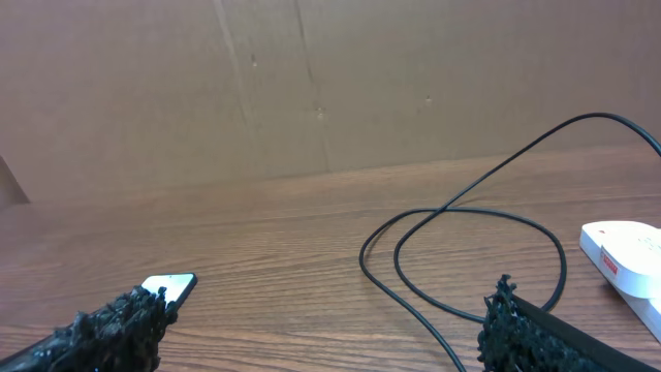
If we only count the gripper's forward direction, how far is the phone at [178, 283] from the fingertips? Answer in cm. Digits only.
25.9
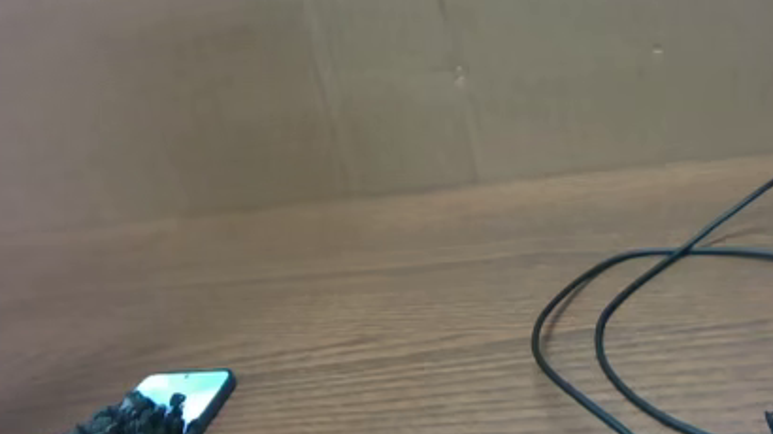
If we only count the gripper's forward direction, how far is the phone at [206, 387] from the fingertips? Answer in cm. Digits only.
25.6
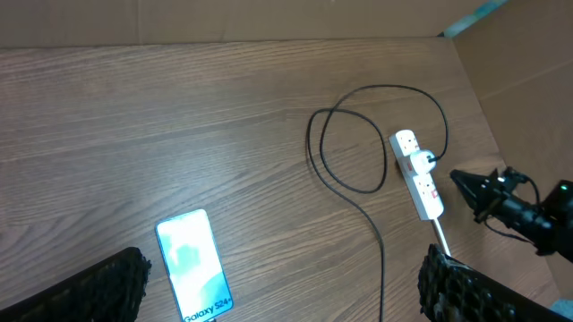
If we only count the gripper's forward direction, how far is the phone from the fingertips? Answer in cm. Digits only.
23.5
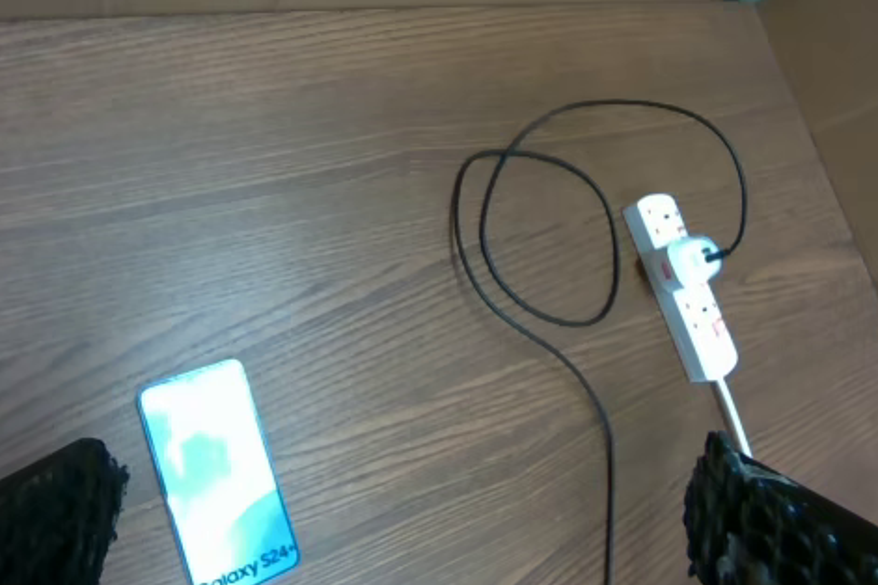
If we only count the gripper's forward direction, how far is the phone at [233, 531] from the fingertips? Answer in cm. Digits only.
23.0
